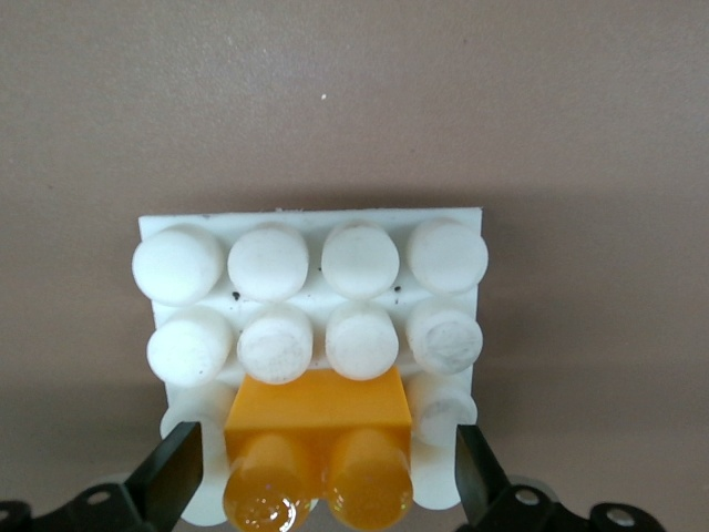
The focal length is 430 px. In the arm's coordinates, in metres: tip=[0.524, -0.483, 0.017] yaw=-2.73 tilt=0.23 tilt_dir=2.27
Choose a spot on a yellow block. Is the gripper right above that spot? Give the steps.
Yellow block: pixel (320, 405)
Spot straight below the gripper: (331, 433)
Offset right in the picture ≈ -0.002 m
Offset up in the picture ≈ 0.020 m
Picture right, in the arm's axes = (cos(yaw), sin(yaw)) = (cos(-2.73), sin(-2.73)) = (-0.916, -0.400)
Picture up, in the arm's axes = (-sin(yaw), cos(yaw)) = (0.400, -0.916)
Move = offset right × picture right + offset up × picture up = -0.002 × (-0.916, -0.400) + 0.020 × (0.400, -0.916) = (0.010, -0.018) m
New position = tip + move = (0.524, -0.483) + (0.010, -0.018) = (0.534, -0.501) m
Distance to move = √(0.010² + (-0.018)²) = 0.021 m
Lined up (within 0.02 m)? 0.021 ≥ 0.02, so no
